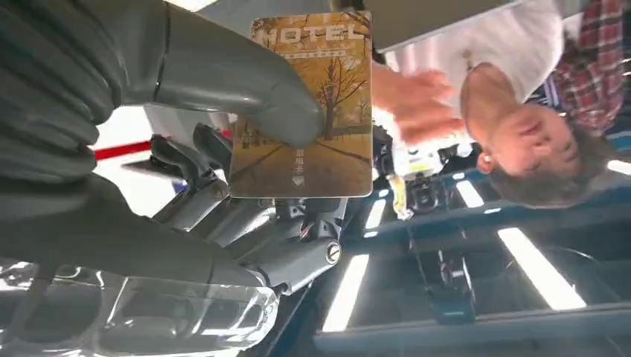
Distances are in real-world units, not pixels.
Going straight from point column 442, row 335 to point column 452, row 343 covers 0.07 meters.
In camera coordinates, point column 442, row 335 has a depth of 1.96 meters.
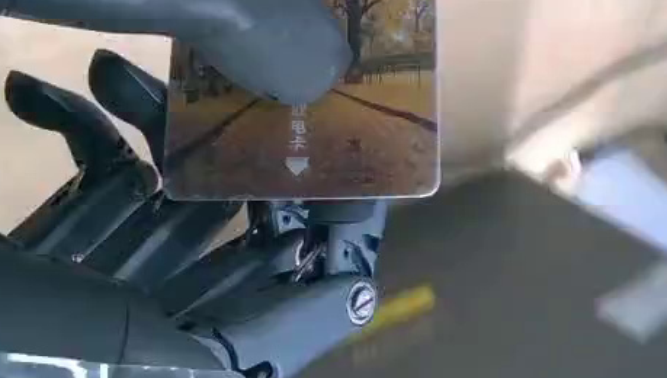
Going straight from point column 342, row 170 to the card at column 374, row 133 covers 0.01 meters.
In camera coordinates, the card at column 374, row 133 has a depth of 0.12 meters.
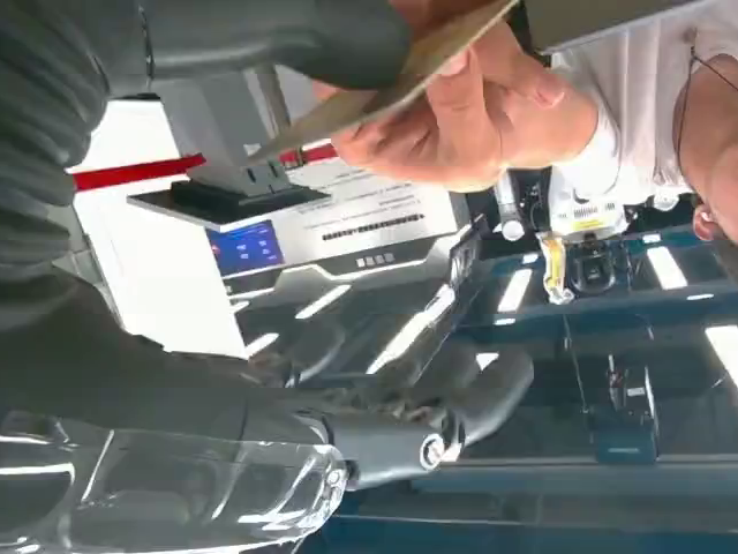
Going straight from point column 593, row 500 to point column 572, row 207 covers 1.21 meters.
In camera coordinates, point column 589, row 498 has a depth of 1.99 meters.
